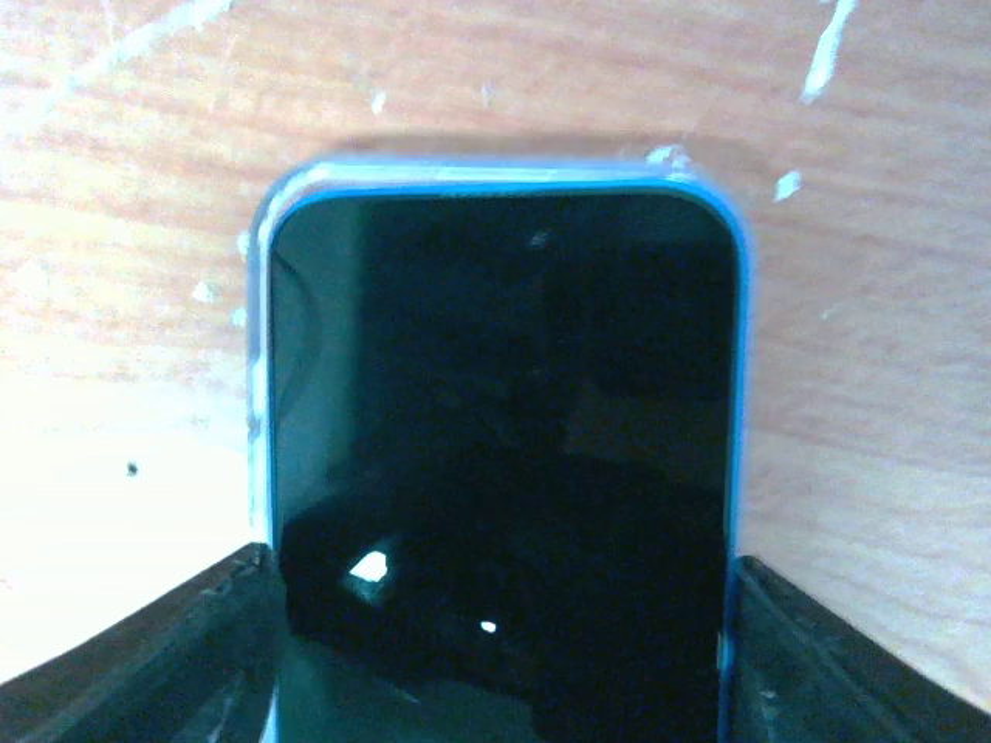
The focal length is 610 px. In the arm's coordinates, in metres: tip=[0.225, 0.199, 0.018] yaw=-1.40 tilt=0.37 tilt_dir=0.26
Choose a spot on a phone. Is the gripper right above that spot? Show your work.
Phone: at (496, 434)
Going straight down, the gripper lands at: (505, 563)
Error right in the picture: about -0.001 m
Error up in the picture: about 0.023 m
Picture right, in the arm's axes = (cos(yaw), sin(yaw)) = (cos(-1.40), sin(-1.40)) = (0.170, -0.985)
Picture up, in the arm's axes = (-sin(yaw), cos(yaw)) = (0.985, 0.170)
Move = error right * picture right + error up * picture up = -0.001 * (0.170, -0.985) + 0.023 * (0.985, 0.170) = (0.022, 0.005) m
New position = tip + move = (0.225, 0.199) + (0.022, 0.005) = (0.247, 0.204) m
Length of the move = sqrt(0.022^2 + 0.005^2) = 0.023 m
Lined up (within 0.02 m)? 0.023 >= 0.02, so no
